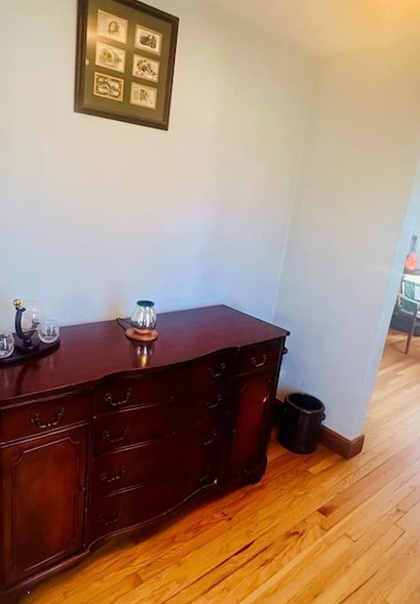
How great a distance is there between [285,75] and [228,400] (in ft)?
6.14

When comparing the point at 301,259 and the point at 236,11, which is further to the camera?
the point at 301,259

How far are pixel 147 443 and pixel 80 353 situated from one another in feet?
1.51

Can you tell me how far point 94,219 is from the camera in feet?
5.57

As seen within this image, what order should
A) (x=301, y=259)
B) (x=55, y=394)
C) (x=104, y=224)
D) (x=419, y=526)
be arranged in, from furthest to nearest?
(x=301, y=259)
(x=419, y=526)
(x=104, y=224)
(x=55, y=394)

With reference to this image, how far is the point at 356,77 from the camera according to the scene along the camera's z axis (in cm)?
223

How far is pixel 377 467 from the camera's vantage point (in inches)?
98.7

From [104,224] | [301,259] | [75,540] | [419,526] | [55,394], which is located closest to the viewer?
[55,394]

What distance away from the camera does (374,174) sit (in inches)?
87.6

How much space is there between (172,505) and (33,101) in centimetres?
181

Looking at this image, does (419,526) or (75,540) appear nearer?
(75,540)

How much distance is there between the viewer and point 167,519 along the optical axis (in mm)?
1742

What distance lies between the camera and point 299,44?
2176 millimetres

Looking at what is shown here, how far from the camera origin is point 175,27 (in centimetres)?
169

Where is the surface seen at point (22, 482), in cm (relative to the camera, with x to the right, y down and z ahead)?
(-62, 59, 122)

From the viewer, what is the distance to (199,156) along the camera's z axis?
1.99m

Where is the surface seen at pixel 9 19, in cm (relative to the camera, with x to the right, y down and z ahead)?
(-73, -103, 131)

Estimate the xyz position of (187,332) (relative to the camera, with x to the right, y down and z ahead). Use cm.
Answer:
(-12, 14, 181)

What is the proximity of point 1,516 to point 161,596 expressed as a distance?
2.40ft

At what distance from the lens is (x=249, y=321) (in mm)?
2071

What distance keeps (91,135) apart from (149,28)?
54 cm

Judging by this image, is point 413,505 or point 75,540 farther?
point 413,505

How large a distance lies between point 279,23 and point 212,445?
212 centimetres
